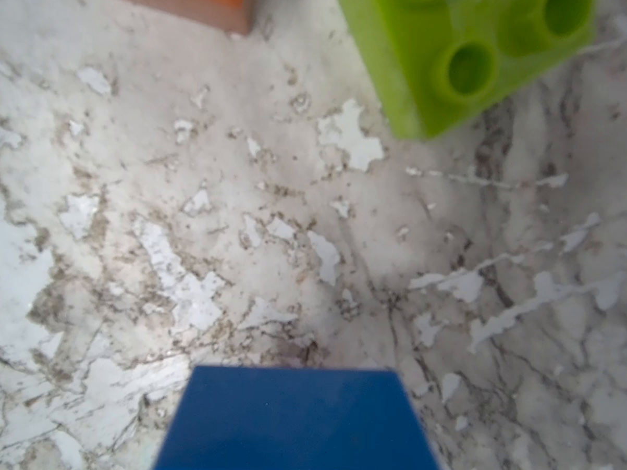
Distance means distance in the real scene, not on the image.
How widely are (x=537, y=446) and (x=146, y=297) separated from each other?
127 mm

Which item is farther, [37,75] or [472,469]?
[472,469]

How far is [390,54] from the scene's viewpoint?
0.067 metres

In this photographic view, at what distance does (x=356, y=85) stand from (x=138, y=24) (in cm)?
4.8

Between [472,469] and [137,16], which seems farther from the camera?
[472,469]

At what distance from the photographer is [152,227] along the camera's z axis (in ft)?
0.275

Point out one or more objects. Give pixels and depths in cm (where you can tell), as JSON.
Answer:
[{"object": "lime green brick", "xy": [472, 36], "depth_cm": 6.2}, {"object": "blue brick", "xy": [297, 469]}]

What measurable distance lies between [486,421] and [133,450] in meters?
0.108

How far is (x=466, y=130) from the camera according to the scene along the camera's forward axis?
0.088 m

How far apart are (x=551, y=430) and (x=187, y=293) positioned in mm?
117

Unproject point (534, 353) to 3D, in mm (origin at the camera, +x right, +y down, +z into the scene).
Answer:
(63, 32, 106)

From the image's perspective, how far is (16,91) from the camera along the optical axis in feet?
0.240

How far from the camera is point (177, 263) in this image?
8.7 centimetres

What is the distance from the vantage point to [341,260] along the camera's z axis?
9.2 cm

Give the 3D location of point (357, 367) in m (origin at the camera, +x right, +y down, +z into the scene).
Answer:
(0.012, 0.035, 0.100)

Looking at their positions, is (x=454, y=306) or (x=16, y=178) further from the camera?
(x=454, y=306)

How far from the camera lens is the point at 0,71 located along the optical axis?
72mm

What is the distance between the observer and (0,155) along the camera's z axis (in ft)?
0.248
